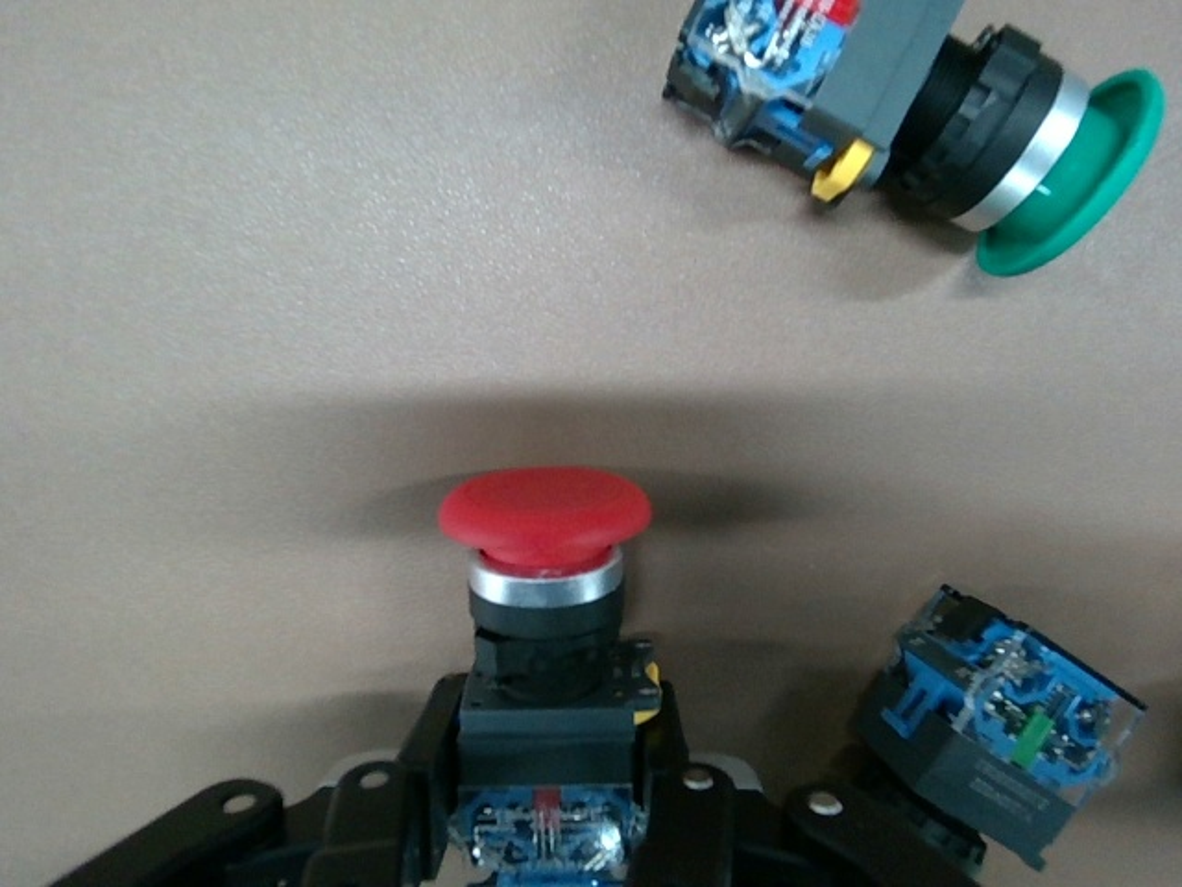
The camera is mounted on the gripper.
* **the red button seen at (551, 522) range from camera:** 125 millimetres
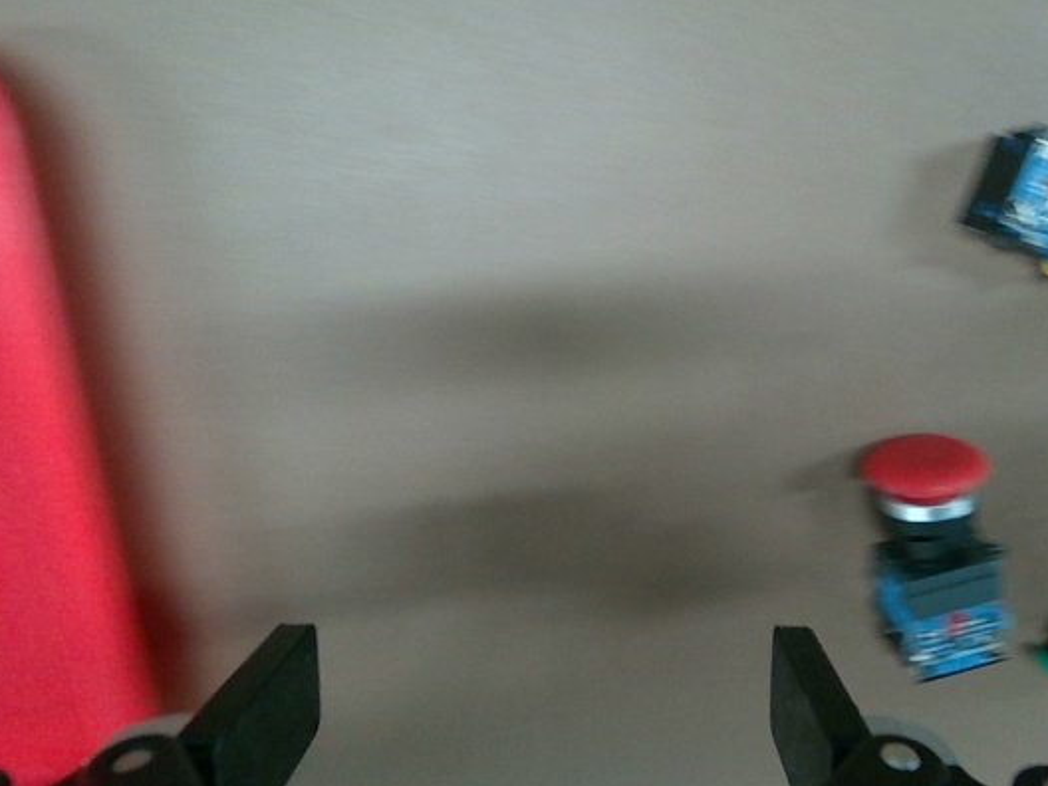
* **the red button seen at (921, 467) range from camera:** 254 millimetres
